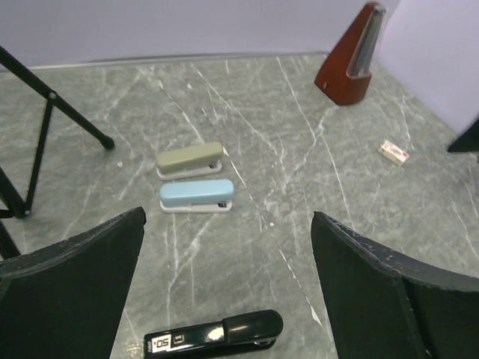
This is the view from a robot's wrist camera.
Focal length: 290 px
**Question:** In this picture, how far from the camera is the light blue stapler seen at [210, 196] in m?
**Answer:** 0.409m

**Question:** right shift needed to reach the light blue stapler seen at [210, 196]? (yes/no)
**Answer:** No

